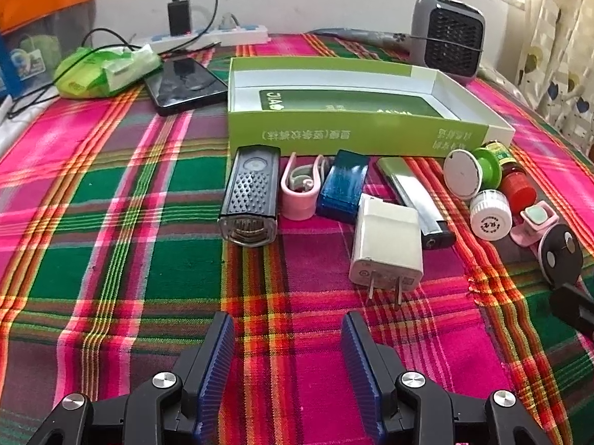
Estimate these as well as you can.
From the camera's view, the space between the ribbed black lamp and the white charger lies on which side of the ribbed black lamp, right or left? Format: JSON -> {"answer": "right"}
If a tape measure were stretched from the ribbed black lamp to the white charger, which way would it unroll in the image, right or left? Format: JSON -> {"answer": "right"}
